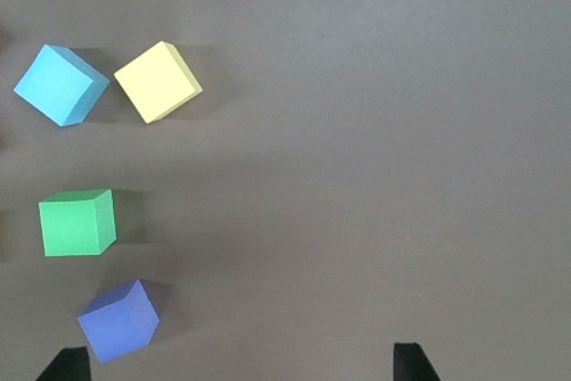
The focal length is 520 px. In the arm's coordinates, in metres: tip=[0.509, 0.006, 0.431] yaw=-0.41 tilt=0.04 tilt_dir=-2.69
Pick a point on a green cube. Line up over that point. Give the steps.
Green cube: pixel (79, 223)
Going straight down, the gripper lands at: (274, 161)
Gap right in the image ≈ -0.209 m
Gap up in the image ≈ -0.056 m
Image right, in the arm's axes = (cos(yaw), sin(yaw)) = (cos(-0.41), sin(-0.41)) = (0.917, -0.399)
Image up, in the arm's axes = (-sin(yaw), cos(yaw)) = (0.399, 0.917)
Move = gap right * image right + gap up * image up = -0.209 * (0.917, -0.399) + (-0.056) * (0.399, 0.917) = (-0.214, 0.032) m
Target = tip + move = (0.509, 0.006) + (-0.214, 0.032) = (0.295, 0.038) m
Distance to move = sqrt((-0.214)^2 + 0.032^2) = 0.216 m
Already lined up (within 0.02 m)? 0.216 >= 0.02, so no
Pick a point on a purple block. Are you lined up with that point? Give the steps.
Purple block: pixel (118, 320)
Going straight down, the gripper lands at: (274, 161)
Gap right in the image ≈ -0.173 m
Gap up in the image ≈ -0.166 m
Image right, in the arm's axes = (cos(yaw), sin(yaw)) = (cos(-0.41), sin(-0.41)) = (0.917, -0.399)
Image up, in the arm's axes = (-sin(yaw), cos(yaw)) = (0.399, 0.917)
Move = gap right * image right + gap up * image up = -0.173 * (0.917, -0.399) + (-0.166) * (0.399, 0.917) = (-0.225, -0.083) m
Target = tip + move = (0.509, 0.006) + (-0.225, -0.083) = (0.284, -0.077) m
Distance to move = sqrt((-0.225)^2 + (-0.083)^2) = 0.240 m
Lined up (within 0.02 m)? 0.240 >= 0.02, so no
